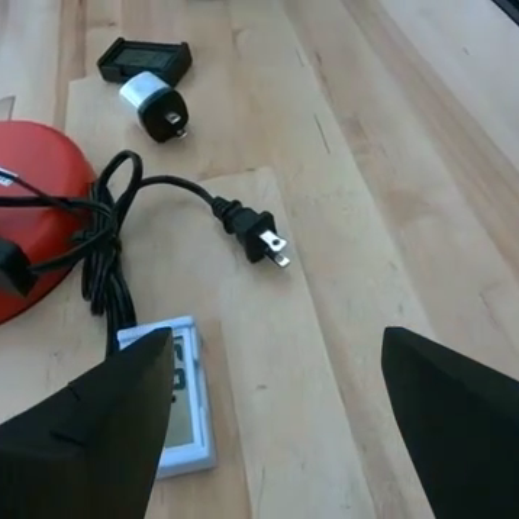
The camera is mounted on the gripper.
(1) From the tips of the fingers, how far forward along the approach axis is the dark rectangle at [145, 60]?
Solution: 10.5 inches
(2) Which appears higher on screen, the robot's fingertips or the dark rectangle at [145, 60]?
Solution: The dark rectangle at [145, 60]
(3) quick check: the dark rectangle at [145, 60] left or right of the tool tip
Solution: Left
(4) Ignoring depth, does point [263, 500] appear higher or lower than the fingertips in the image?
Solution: Lower
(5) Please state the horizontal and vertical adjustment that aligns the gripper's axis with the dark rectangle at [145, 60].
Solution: Left by 3.1 inches, then up by 3.0 inches
